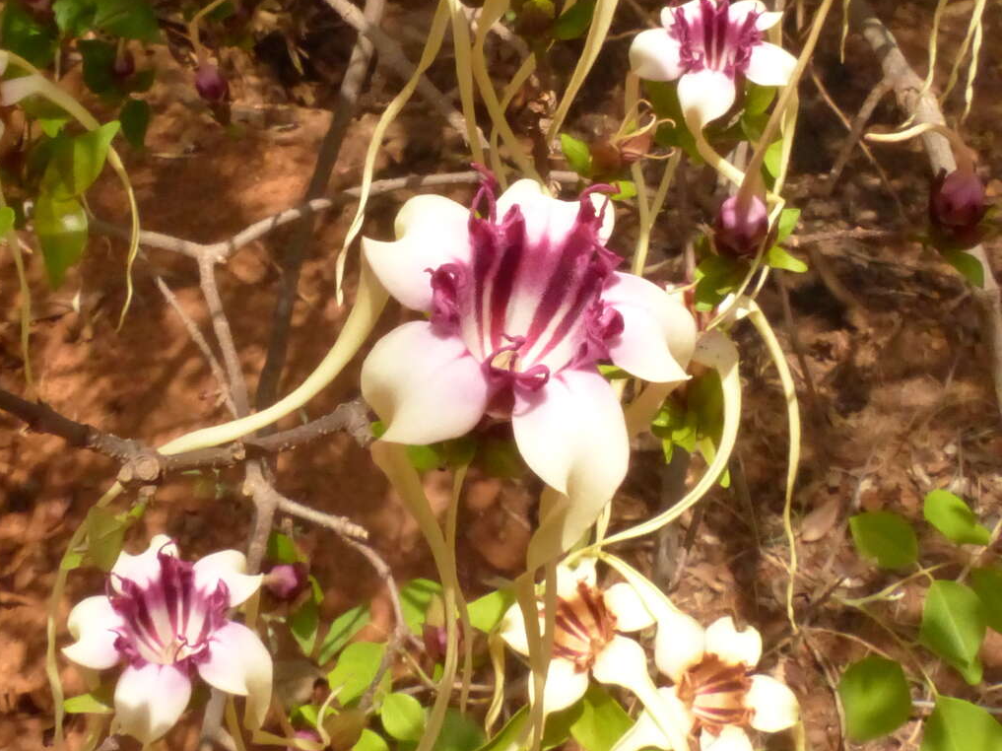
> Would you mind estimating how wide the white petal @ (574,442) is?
12 mm
